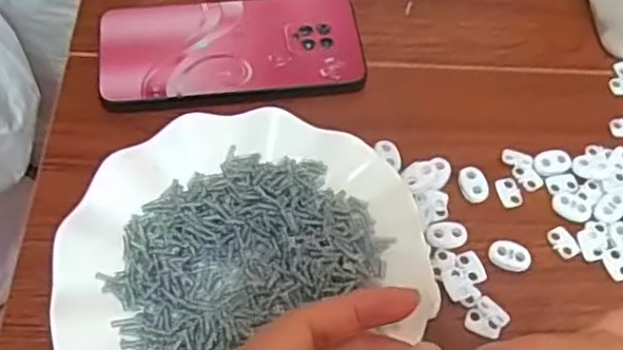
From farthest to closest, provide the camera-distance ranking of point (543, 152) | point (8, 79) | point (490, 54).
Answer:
point (8, 79) > point (490, 54) > point (543, 152)

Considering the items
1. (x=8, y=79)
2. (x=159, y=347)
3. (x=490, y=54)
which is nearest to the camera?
(x=159, y=347)

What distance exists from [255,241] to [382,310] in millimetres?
117

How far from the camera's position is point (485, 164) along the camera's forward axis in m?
0.405

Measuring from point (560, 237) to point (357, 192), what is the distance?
0.388 feet

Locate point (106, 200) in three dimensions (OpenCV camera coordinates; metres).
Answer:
(-0.110, 0.014, 0.362)

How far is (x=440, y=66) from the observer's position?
0.452 metres

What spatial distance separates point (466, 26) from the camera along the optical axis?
466mm

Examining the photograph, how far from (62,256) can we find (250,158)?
4.42 inches

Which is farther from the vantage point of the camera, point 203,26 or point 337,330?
point 203,26

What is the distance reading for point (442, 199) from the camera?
38.7 cm

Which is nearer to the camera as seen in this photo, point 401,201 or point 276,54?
point 401,201

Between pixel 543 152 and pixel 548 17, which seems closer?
pixel 543 152

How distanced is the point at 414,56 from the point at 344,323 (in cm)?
24.5

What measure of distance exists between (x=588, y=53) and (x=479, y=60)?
0.243 ft

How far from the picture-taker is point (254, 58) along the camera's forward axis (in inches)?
16.91

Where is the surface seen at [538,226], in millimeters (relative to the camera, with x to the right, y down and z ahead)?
(130, 29, 385)

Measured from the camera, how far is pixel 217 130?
38.8 cm

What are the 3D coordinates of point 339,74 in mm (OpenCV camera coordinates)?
(18, -63, 425)

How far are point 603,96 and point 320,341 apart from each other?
283 mm

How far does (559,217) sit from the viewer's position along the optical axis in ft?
1.268

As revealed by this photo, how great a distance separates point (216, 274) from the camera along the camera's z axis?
1.156 ft

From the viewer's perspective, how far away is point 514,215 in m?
0.389
